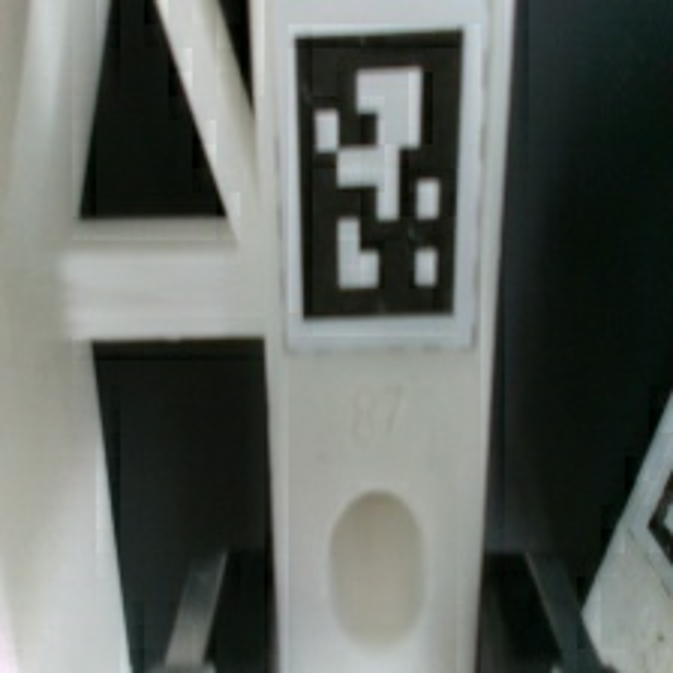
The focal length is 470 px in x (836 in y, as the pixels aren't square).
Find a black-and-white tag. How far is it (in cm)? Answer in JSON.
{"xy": [383, 181], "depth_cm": 6.0}
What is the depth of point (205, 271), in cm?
7.1
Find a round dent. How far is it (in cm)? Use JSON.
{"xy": [377, 563], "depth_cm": 6.4}
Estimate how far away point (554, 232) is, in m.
0.090
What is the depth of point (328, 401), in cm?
6.6
